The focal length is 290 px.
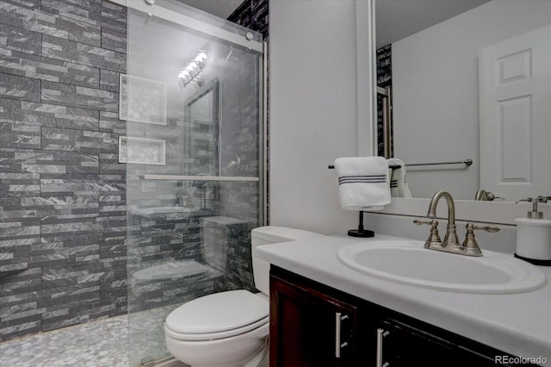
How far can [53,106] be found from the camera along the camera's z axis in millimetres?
2062

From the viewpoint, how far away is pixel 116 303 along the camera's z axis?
2.26 meters

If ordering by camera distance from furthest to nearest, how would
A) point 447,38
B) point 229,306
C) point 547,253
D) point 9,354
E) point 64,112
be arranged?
point 64,112
point 9,354
point 229,306
point 447,38
point 547,253

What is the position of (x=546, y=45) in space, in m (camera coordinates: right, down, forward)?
(0.80, -0.41, 0.87)

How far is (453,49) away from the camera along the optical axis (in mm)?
1076

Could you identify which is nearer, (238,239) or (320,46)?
(320,46)

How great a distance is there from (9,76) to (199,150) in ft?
4.56

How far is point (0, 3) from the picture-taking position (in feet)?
6.22

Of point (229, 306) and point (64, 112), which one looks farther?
point (64, 112)

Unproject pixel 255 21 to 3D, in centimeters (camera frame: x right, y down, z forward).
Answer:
(-15, -118, 214)

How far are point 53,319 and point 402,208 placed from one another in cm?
238

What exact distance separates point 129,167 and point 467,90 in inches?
60.4

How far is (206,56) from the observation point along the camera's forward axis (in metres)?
1.79

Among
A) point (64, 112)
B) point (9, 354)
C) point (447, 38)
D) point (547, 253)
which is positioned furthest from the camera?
point (64, 112)

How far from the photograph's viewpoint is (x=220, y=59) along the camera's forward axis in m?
1.85

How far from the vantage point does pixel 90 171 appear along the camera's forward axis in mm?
2182

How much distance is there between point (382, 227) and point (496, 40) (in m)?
0.76

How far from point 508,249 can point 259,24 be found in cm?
196

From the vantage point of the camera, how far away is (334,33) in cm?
149

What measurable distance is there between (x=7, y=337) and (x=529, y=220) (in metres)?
2.83

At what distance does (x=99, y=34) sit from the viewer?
7.24ft

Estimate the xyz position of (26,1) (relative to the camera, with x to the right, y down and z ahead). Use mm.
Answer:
(-1660, -1212, 1962)
